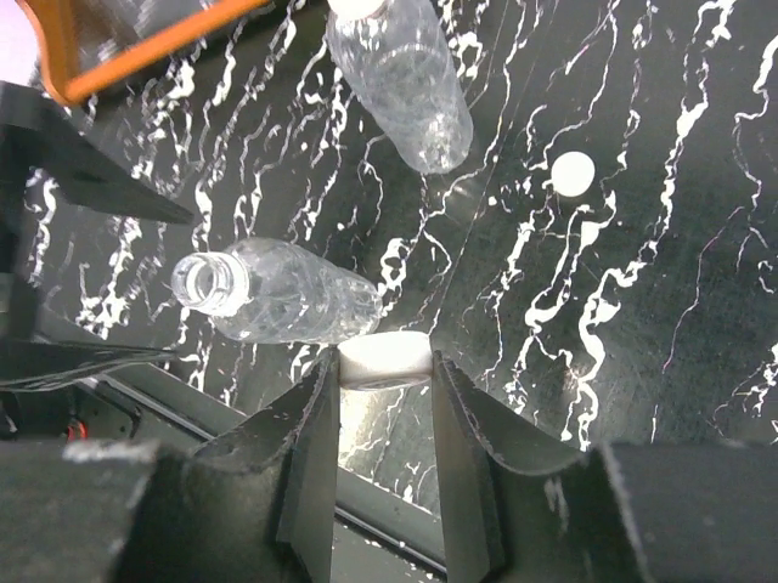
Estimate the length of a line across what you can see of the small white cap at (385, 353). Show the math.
Actual size ≈ 1.6 cm
Opposite edges: (384, 333), (387, 388)
Size in pixels = √((387 − 384)² + (388 − 333)²) = 55 px
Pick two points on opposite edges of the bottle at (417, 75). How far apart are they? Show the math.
Actual size ≈ 6.0 cm
Opposite edges: (358, 96), (452, 64)
Size in pixels = √((452 − 358)² + (96 − 64)²) = 99 px
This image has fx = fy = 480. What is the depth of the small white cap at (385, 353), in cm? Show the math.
Distance = focal length × actual size / size in pixels = 480 × 1.6 / 55 = 14.0 cm
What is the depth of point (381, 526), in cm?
40.5
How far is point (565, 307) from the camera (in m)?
0.37
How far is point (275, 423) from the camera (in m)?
0.09
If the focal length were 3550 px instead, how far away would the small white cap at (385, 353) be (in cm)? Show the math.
Distance = focal length × actual size / size in pixels = 3550 × 1.6 / 55 = 103.3 cm
